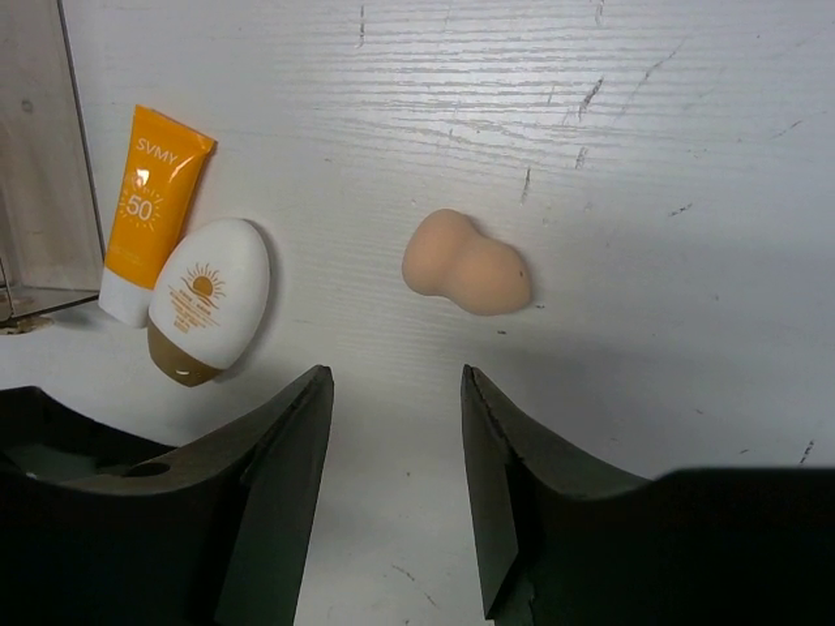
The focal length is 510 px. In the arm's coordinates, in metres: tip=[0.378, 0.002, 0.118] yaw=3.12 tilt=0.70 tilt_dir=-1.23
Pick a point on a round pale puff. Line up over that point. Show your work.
Round pale puff: at (457, 264)
Where the gripper would land: (468, 306)
Error right in the image ≈ 0.001 m
Error up in the image ≈ 0.025 m
Image right, in the arm's axes = (cos(yaw), sin(yaw)) = (cos(3.12), sin(3.12)) = (-1.000, 0.022)
Image up, in the arm's axes = (-sin(yaw), cos(yaw)) = (-0.022, -1.000)
Move = error right · image right + error up · image up = 0.001 · (-1.000, 0.022) + 0.025 · (-0.022, -1.000) = (-0.002, -0.025) m
Goal = tip + move = (0.378, 0.002) + (-0.002, -0.025) = (0.376, -0.023) m
Length of the move = √((-0.002)² + (-0.025)²) = 0.025 m
Lined up already (within 0.02 m)? 0.025 ≥ 0.02, so no
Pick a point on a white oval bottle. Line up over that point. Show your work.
White oval bottle: at (213, 283)
Where the gripper would land: (468, 306)
Error right in the image ≈ -0.128 m
Error up in the image ≈ 0.008 m
Image right, in the arm's axes = (cos(yaw), sin(yaw)) = (cos(3.12), sin(3.12)) = (-1.000, 0.022)
Image up, in the arm's axes = (-sin(yaw), cos(yaw)) = (-0.022, -1.000)
Move = error right · image right + error up · image up = -0.128 · (-1.000, 0.022) + 0.008 · (-0.022, -1.000) = (0.128, -0.011) m
Goal = tip + move = (0.378, 0.002) + (0.128, -0.011) = (0.506, -0.009) m
Length of the move = √(0.128² + (-0.011)²) = 0.128 m
Lined up already (within 0.02 m)? 0.128 ≥ 0.02, so no
